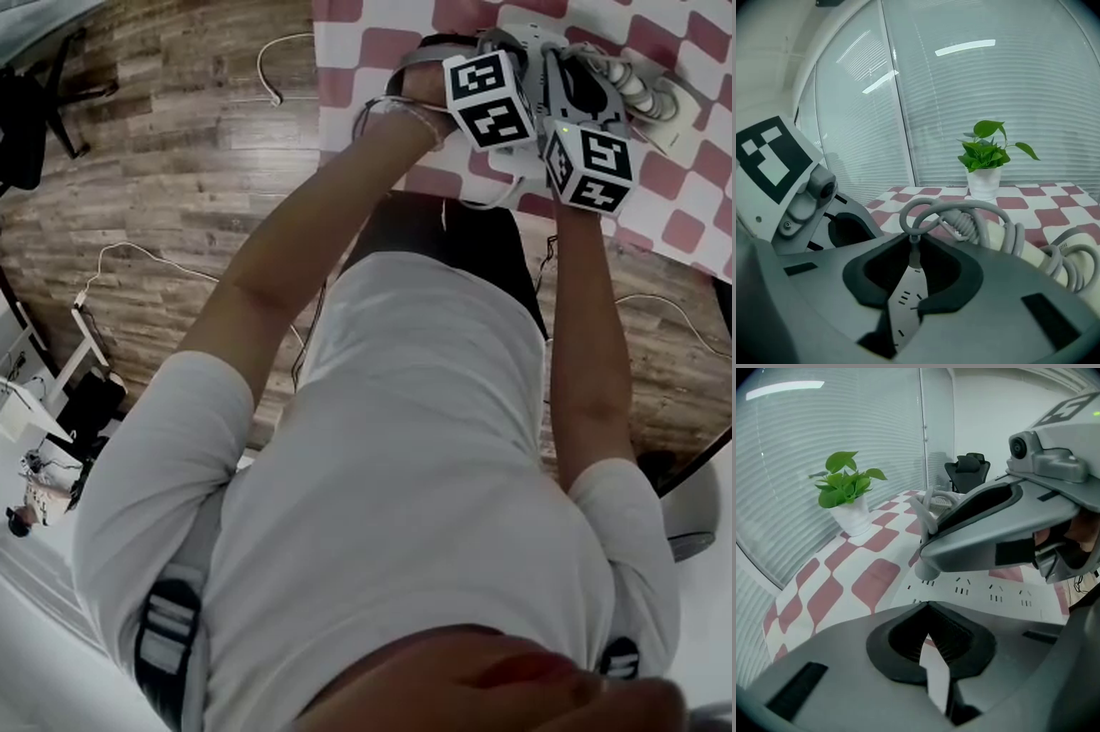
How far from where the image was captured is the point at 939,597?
126 millimetres

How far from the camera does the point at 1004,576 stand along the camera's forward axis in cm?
14.5

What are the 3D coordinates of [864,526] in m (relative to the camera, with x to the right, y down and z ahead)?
(-0.150, -0.064, 0.280)

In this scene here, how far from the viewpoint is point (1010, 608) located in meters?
0.09

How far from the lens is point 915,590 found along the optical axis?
126 mm

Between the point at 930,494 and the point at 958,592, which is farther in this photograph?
the point at 958,592

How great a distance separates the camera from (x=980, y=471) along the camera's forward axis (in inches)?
37.90

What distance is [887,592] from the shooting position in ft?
0.52

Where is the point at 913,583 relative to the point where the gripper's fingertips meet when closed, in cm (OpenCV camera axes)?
(-2.2, -1.0, 2.4)

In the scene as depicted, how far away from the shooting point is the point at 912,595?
12.3cm

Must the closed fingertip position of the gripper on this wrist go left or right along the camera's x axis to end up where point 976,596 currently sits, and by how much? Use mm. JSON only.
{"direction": "right", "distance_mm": 51}

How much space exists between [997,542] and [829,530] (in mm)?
460

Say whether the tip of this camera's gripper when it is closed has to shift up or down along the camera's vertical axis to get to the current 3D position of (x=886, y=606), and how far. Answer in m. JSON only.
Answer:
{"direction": "down", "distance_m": 0.029}

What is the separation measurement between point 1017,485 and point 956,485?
105.8 cm

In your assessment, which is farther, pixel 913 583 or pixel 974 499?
pixel 913 583

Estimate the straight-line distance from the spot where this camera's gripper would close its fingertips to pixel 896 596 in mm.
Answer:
45

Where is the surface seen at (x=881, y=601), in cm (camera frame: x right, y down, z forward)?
(-5.6, 7.7, 14.9)

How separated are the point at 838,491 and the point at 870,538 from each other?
132mm

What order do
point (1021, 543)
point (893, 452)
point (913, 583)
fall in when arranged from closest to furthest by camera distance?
1. point (1021, 543)
2. point (913, 583)
3. point (893, 452)

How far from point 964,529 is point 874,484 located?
0.53 metres

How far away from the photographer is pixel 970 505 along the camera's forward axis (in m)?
0.09

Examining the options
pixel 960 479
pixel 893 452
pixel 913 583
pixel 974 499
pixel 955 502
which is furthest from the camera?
pixel 960 479

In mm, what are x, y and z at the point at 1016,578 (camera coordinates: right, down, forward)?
(166, 50, 137)

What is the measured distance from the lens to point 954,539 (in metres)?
0.06

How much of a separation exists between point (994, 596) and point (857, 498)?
31.4 centimetres

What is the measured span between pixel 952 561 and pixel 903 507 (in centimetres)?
37.4

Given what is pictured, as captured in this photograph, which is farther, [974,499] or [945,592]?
[945,592]
